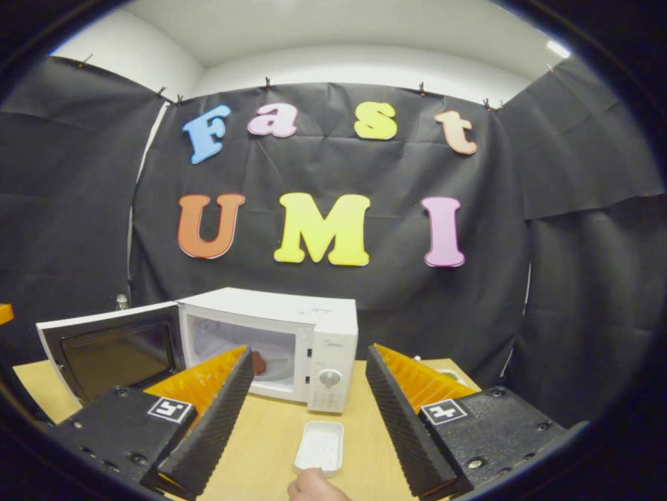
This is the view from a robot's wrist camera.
quick q: the point at column 405, row 119 under 200 cm from the cam? Reply YES or NO. YES.
How much distance separates the camera from the point at column 398, row 398? [cm] Round it. It's about 9 cm away.
Hey, which is nearer the camera, the point at column 375, row 114 or the microwave @ column 301, row 332? the microwave @ column 301, row 332
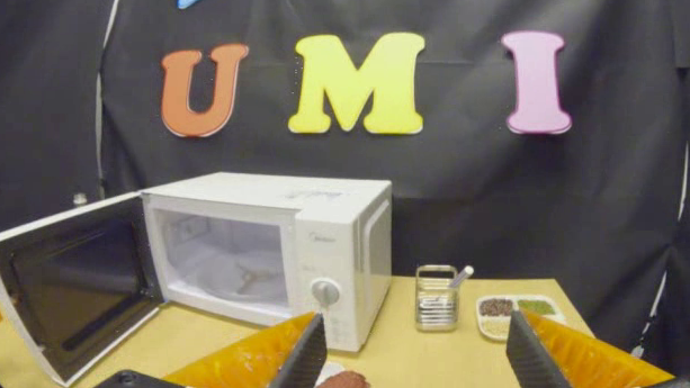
quick q: the point at column 199, row 74 under 200 cm from the cam? Reply YES or NO. YES.
How much distance separates the camera from the point at column 278, row 136? [cm] Round it. It's about 97 cm away.
Hey, which is nearer the camera, the point at column 615, row 180 or the point at column 144, row 89? the point at column 615, row 180
